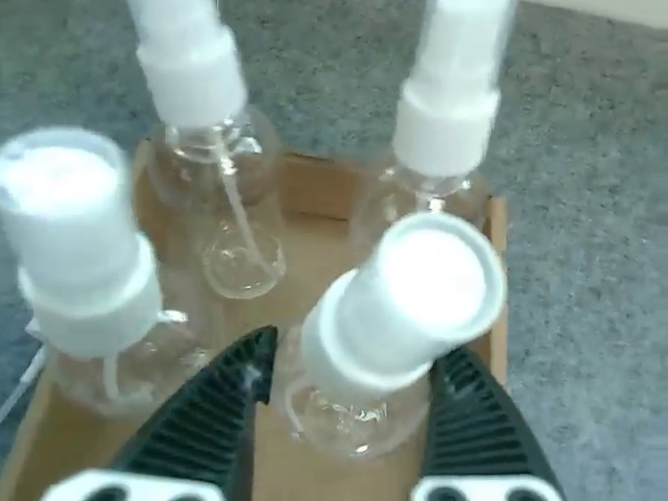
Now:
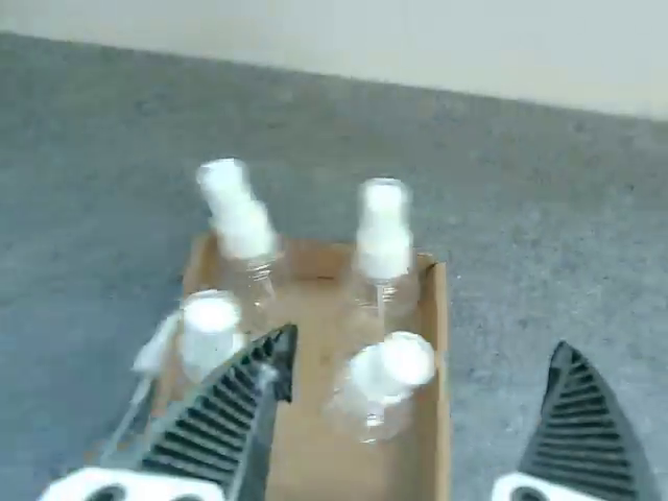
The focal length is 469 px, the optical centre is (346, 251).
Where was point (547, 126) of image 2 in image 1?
[629, 49]
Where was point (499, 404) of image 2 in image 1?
[563, 403]
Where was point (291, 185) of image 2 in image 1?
[292, 91]
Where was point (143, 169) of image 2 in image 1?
[94, 54]
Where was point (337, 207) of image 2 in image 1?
[352, 123]
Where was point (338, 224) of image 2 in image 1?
[351, 146]
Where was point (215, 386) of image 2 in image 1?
on the gripper
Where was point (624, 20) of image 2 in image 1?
out of view
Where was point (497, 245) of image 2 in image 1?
[564, 190]
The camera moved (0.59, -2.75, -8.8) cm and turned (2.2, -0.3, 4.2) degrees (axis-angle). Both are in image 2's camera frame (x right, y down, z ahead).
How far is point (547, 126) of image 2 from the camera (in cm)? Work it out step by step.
Same point in image 1: (629, 49)
Lens distortion: small
Without the rotation = (629, 49) rotated by (-2.2, 0.3, -4.2) degrees = (613, 50)
Shift in y = 50 - 126 = -76 px
Pixels from centre = 50 - 251 = -201 px
Depth = (focal length * move down - pixels from centre * move ahead) / shift = (469 * (-2.75) - (-201) * (-8.8)) / (-76) = (-1289.75 - 1768.8) / (-76) = -3058.55 / (-76) = 40.2 cm
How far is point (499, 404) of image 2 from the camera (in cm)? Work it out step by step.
Same point in image 1: (563, 403)
Lens distortion: small
Without the rotation = (563, 403) rotated by (-2.2, 0.3, -4.2) degrees = (580, 407)
Shift in x = 580 - 499 = 81 px
Pixels from centre = 580 - 346 = 234 px
Depth = (focal length * move right - pixels from centre * move ahead) / shift = (469 * 0.59 - 234 * (-8.8)) / 81 = (276.71 - (-2059.2)) / 81 = 2335.91 / 81 = 28.8 cm
